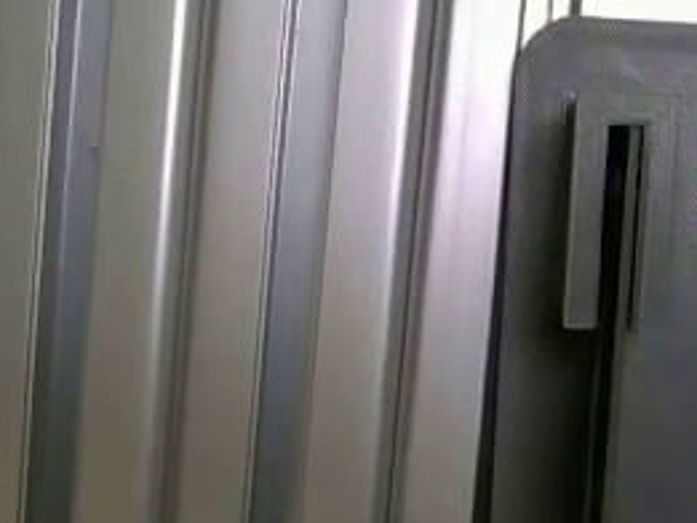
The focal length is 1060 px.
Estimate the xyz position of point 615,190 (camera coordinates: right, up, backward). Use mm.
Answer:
(41, 11, -158)

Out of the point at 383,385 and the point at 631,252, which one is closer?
the point at 631,252

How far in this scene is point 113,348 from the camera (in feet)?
0.636

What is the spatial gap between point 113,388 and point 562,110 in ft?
0.304

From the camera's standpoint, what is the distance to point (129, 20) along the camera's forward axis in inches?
7.55

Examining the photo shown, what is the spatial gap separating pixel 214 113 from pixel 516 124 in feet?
0.174

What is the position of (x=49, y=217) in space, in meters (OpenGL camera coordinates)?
(-0.052, 0.008, -0.196)

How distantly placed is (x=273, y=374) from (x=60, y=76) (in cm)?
6.5

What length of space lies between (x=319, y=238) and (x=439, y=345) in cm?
2.8

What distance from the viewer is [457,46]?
0.600 feet

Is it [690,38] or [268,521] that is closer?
[690,38]

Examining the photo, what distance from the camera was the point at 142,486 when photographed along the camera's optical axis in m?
0.194

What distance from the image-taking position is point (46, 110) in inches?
7.66

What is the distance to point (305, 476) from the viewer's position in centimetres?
18.9

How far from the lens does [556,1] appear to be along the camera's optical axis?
7.14 inches

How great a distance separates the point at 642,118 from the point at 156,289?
9.0 cm

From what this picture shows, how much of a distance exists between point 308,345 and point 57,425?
0.156ft

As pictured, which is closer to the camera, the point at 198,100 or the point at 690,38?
the point at 690,38

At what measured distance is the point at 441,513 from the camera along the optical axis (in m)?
0.185

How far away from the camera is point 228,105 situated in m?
0.190

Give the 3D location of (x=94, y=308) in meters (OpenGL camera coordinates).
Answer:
(-0.044, -0.008, -0.194)
